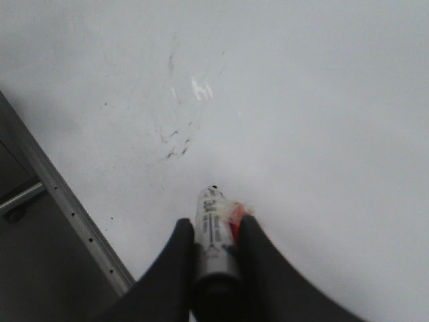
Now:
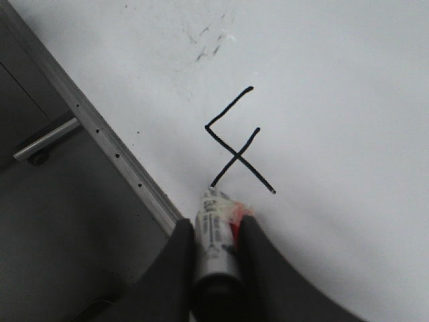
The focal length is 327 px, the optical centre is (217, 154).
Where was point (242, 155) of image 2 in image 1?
hidden
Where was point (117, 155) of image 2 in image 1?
[91, 240]
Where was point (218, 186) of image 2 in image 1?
hidden
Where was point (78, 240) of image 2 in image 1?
[51, 303]
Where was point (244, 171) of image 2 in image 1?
hidden
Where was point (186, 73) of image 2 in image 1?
[157, 168]
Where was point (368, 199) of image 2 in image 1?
hidden
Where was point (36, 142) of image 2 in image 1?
[13, 198]
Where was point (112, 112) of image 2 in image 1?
[88, 197]
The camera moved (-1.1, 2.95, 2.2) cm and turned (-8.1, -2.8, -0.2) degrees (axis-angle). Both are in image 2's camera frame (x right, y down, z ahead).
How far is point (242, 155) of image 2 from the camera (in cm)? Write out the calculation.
In image 1: hidden, so can't triangulate
Estimated depth ≈ 19.7 cm
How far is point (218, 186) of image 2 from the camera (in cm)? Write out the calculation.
In image 1: hidden, so can't triangulate
Estimated depth ≈ 20.8 cm
